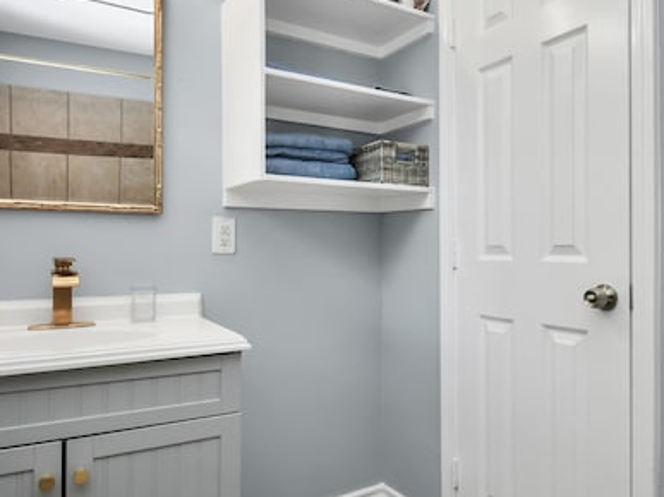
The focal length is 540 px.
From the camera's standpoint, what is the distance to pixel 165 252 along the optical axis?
186 cm

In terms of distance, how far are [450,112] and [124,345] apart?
4.14 ft

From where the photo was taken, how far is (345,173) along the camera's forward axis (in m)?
1.87

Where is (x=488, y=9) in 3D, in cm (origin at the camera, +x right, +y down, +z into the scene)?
(50, -76, 169)

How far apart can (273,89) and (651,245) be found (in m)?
1.26

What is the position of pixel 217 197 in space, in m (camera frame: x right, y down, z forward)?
(-0.40, -0.18, 1.93)

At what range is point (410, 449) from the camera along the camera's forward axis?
209 centimetres

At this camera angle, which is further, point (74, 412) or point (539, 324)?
point (539, 324)

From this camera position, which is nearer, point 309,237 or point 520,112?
point 520,112

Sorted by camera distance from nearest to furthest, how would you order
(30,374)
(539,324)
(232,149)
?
(30,374), (539,324), (232,149)

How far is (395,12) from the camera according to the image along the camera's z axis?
1.93 metres

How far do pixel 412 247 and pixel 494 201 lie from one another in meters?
0.47

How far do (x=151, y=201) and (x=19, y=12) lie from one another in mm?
656

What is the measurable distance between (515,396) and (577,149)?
2.48 feet

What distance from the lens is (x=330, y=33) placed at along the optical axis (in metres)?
2.12

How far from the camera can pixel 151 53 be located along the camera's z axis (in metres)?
1.82

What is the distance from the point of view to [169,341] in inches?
54.7

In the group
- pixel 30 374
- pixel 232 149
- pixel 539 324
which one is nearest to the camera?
pixel 30 374

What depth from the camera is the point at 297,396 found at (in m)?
2.09

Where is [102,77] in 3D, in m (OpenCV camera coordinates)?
(-0.72, -0.54, 1.76)

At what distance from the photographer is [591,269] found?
1.37 metres

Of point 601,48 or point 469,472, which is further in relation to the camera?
point 469,472

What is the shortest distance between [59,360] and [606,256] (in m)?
1.31
